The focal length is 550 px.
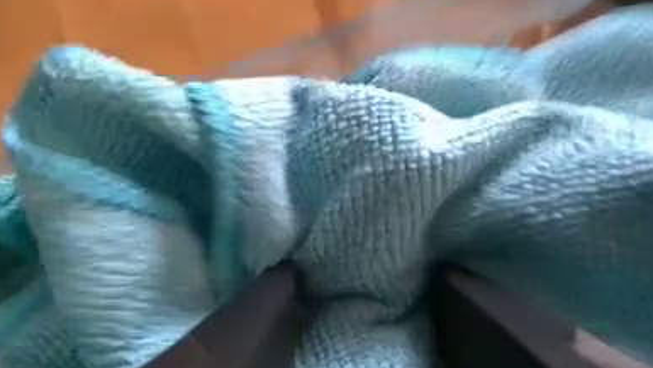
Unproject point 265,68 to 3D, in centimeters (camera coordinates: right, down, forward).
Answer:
(-2.1, -4.0, 19.0)

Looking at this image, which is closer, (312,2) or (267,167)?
(267,167)

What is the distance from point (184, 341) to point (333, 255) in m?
0.029

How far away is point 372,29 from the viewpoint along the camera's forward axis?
190mm

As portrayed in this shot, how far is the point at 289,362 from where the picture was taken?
0.295ft

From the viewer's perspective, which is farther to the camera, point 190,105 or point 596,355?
point 190,105

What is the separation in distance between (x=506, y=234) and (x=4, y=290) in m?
0.087

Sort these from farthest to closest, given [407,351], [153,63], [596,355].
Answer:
[153,63], [407,351], [596,355]

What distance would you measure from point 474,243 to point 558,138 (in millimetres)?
22

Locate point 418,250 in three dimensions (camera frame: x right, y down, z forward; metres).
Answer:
(0.015, 0.011, 0.091)

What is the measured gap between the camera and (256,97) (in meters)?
0.093

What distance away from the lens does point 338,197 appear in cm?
8.9

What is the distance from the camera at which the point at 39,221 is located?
0.088m

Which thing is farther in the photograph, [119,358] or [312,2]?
[312,2]

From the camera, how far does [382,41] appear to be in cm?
18.9

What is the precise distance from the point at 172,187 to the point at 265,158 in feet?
0.055

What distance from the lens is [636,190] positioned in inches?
3.22

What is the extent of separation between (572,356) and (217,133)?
0.196ft

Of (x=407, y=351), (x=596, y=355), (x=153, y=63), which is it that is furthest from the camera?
(x=153, y=63)

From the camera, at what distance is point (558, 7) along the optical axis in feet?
0.620

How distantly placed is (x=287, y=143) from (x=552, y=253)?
0.151 feet

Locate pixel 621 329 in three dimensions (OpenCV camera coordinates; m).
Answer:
(0.046, 0.023, 0.085)

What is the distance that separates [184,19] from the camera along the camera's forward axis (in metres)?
0.193
